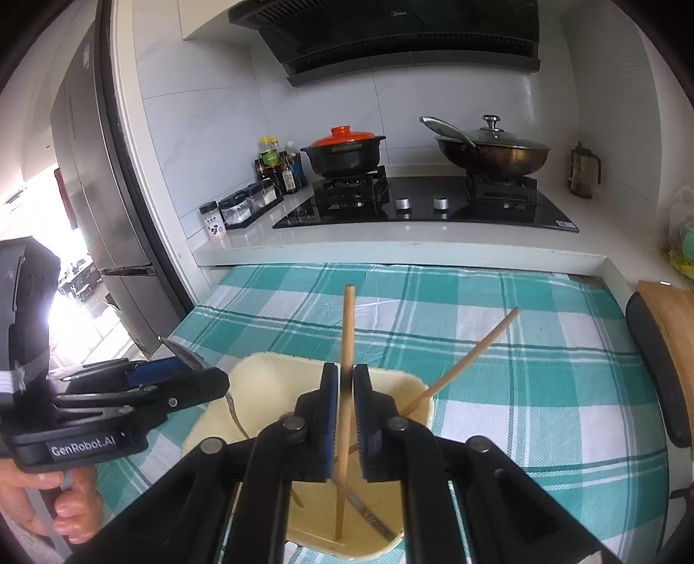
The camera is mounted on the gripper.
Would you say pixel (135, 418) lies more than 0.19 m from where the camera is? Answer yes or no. no
